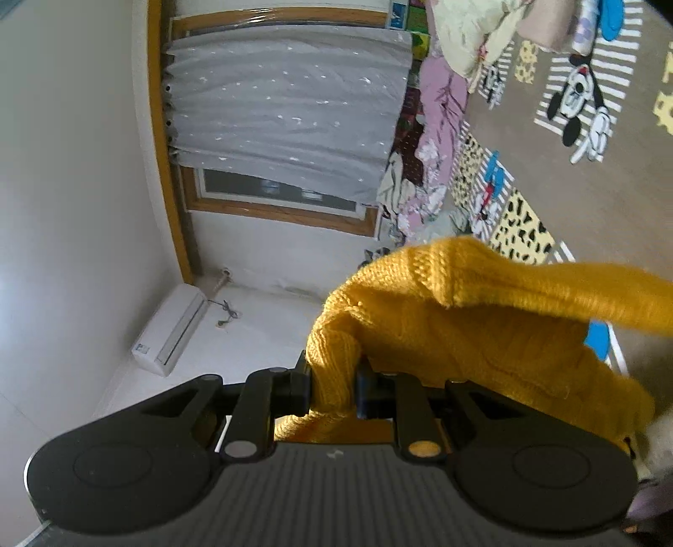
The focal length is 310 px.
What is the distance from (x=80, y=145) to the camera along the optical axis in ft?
4.17

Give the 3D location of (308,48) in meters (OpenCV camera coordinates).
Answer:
(-0.130, -1.297, 1.362)

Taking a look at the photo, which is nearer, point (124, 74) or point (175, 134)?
point (124, 74)

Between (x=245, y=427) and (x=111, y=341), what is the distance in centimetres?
260.0

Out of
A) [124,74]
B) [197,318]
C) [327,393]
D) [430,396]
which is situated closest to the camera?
[430,396]

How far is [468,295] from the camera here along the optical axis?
9.2 cm

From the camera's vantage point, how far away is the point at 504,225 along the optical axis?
0.70 meters

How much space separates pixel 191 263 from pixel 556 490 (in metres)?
3.13

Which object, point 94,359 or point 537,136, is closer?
point 537,136

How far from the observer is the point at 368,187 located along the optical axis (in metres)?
1.95

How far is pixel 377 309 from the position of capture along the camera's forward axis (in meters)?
0.11

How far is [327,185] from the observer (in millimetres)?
1999

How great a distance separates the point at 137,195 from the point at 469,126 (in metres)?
2.22

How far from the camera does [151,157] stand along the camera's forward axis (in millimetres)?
1897

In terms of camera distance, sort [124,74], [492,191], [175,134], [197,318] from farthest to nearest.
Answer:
1. [197,318]
2. [175,134]
3. [124,74]
4. [492,191]

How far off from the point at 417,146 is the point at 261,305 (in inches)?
72.08

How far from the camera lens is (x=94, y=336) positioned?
5.847ft

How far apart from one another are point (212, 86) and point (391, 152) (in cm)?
124.5

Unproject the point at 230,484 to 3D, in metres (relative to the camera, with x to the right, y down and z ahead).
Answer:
(-0.018, 0.035, 0.045)

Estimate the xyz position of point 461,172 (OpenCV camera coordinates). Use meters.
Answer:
(0.532, -0.462, 1.160)

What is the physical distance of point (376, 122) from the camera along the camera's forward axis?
64.87 inches

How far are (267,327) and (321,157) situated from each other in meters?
1.41

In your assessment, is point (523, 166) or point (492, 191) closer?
point (523, 166)
